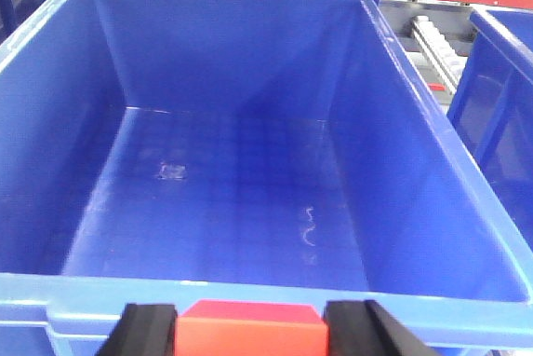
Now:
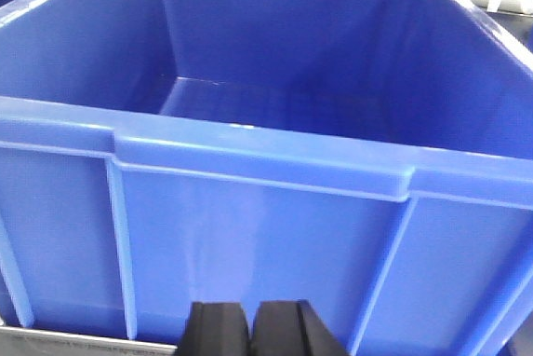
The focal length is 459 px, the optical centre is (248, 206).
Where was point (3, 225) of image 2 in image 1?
out of view
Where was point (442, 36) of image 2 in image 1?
[379, 84]
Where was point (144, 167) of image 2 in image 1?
[79, 335]
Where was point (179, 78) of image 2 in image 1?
[128, 108]
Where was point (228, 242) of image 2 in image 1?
out of view
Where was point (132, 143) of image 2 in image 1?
[65, 320]
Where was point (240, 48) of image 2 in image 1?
[188, 78]
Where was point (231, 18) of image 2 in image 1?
[176, 50]
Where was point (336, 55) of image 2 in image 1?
[284, 81]
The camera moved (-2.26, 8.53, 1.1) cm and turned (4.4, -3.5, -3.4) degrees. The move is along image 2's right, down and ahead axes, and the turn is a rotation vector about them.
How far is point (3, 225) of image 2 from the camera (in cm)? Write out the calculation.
In image 1: out of view, so can't triangulate
Depth by eye ≈ 24.3 cm
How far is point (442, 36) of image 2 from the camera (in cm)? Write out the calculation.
In image 1: (379, 84)
Lens distortion: small
Corrected for the turn = (379, 84) rotated by (-4.4, 3.5, 3.4) degrees = (413, 128)
Disparity in y = 128 - 36 = 92 px
Pixels from centre = 128 - 206 = -78 px
Depth = (focal length * move down - pixels from centre * move ahead) / disparity = (459 * 8.53 - (-78) * 1.1) / 92 = (3915.27 - (-85.8)) / 92 = 4001.07 / 92 = 43.5 cm
